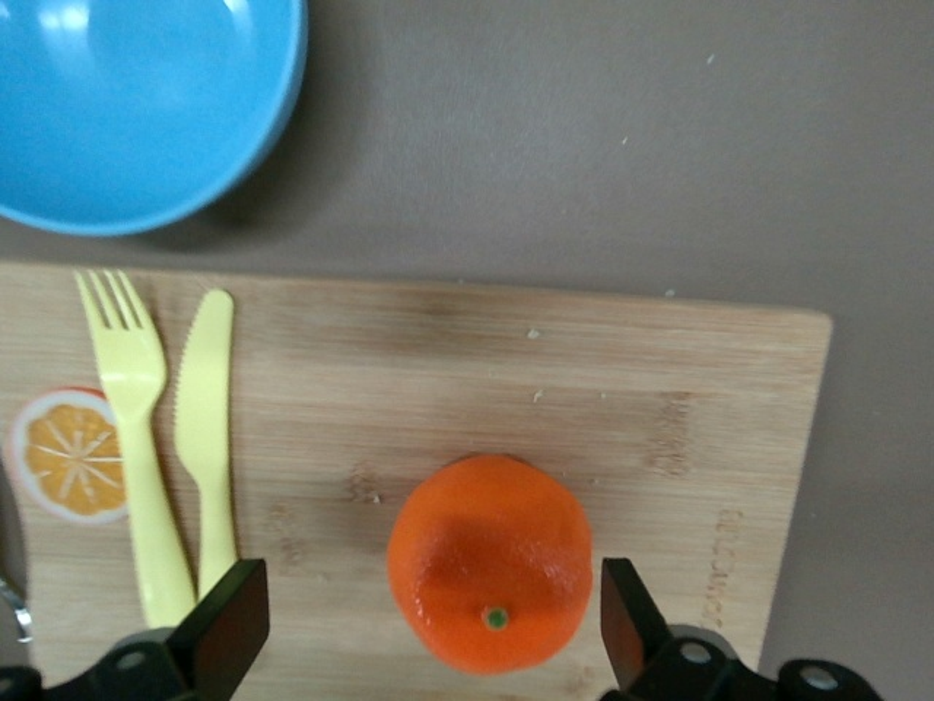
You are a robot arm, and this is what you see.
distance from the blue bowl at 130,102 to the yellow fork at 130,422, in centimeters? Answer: 11.8cm
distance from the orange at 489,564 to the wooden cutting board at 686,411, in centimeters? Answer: 10.1cm
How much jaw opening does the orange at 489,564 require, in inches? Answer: 2.7in
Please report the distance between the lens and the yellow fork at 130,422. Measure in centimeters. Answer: 21.9cm
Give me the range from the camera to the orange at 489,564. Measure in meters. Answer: 0.180m
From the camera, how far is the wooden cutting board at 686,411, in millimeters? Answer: 224mm
